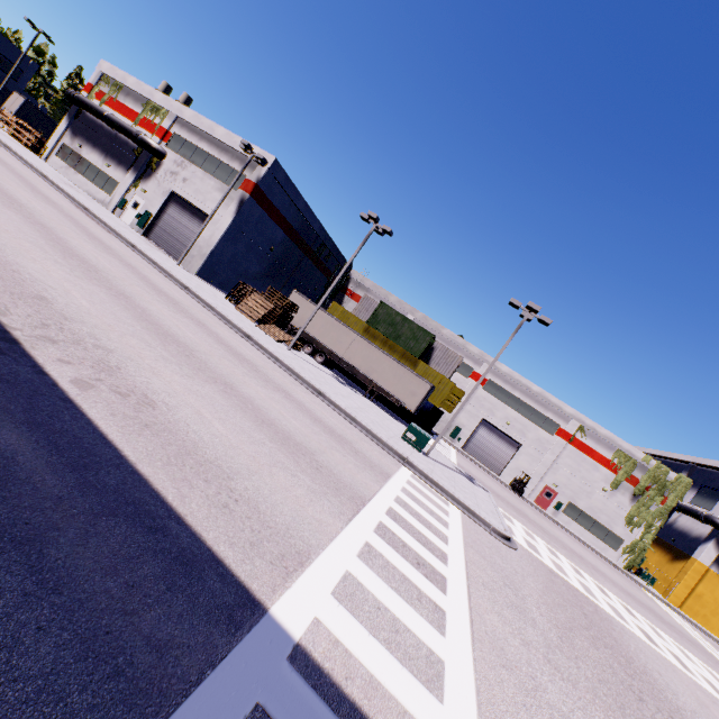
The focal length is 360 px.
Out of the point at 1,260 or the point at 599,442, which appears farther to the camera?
the point at 599,442

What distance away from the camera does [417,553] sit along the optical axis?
8.16m

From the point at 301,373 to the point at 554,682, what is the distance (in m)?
14.3

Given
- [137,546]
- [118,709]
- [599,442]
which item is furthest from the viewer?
[599,442]

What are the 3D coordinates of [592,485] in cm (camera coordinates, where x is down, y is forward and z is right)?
(1346, 3828, 2482)

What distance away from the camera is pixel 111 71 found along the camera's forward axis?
33.4m

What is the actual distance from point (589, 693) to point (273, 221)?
33.1 m

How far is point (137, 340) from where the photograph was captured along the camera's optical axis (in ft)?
29.2

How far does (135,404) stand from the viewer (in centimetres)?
621

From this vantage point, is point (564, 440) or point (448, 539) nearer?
point (448, 539)

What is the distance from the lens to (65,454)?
4266 millimetres

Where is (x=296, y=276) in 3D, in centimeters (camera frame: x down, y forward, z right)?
(-895, 3897, -688)

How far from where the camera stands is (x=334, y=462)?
1013cm

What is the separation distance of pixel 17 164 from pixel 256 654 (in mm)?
31726

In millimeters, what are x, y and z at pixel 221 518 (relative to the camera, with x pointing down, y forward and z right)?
(2214, 5008, -1917)

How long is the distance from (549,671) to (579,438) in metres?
38.0

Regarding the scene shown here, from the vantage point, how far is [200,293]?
68.3 ft

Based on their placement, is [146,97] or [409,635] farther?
[146,97]

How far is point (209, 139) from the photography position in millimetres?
29625

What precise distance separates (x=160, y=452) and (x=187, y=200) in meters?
29.9

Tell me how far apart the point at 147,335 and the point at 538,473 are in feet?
136

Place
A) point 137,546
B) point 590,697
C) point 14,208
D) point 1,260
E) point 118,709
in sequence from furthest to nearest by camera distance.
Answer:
point 14,208 > point 1,260 > point 590,697 > point 137,546 > point 118,709

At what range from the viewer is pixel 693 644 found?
2256cm
